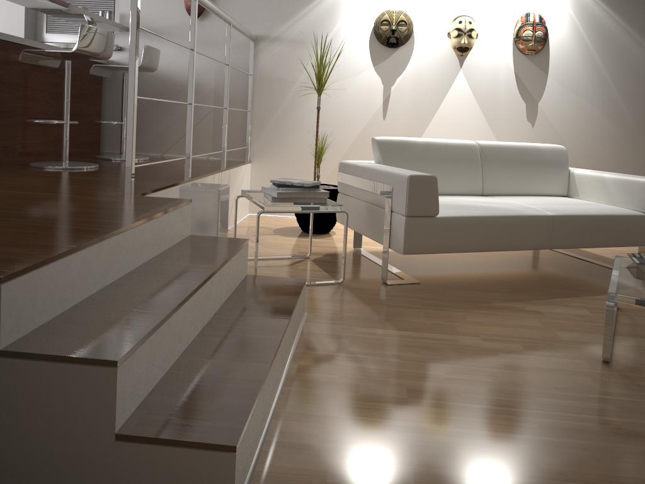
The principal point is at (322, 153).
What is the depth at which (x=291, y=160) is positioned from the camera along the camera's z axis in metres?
4.59

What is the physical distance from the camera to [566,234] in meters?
2.98

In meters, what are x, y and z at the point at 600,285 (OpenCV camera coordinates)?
(1.51, 0.72, 3.00)

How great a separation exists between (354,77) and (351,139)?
1.68 ft

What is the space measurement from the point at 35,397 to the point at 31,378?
0.04 m

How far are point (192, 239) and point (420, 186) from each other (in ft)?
3.60

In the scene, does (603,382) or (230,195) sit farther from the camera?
(230,195)

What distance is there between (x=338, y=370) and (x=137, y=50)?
1506 millimetres

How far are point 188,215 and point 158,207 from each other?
0.22m

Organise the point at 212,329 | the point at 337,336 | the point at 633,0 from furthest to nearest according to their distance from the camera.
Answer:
1. the point at 633,0
2. the point at 337,336
3. the point at 212,329

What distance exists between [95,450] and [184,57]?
3846 millimetres

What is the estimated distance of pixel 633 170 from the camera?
14.3 feet

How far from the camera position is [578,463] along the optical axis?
1353 mm

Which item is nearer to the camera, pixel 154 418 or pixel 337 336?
pixel 154 418

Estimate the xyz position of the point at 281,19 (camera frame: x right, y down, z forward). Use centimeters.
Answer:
(-33, -110, 454)

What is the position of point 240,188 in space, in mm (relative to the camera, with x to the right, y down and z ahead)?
(-639, 267, 4284)

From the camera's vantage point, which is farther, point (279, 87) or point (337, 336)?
point (279, 87)

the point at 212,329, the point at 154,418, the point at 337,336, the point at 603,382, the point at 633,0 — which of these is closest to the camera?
the point at 154,418

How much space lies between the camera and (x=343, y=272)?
2.77 metres

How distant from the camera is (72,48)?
4.70 m

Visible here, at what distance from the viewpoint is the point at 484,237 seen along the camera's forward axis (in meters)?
2.79

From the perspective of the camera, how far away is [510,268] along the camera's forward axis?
3265mm

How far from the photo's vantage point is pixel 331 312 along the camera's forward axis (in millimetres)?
2346
